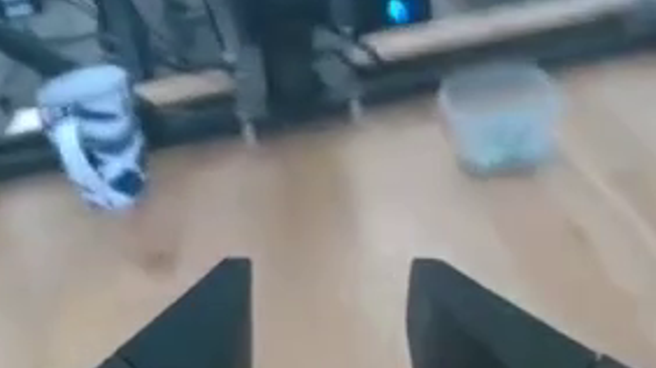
1. Can you tell how far the white mug is from the camera?
about 640 millimetres
2. Does a 50 millimetres opening suffice to grasp the white mug across its width? Yes or no?
no
3. I need the length of the white mug.
about 124 millimetres
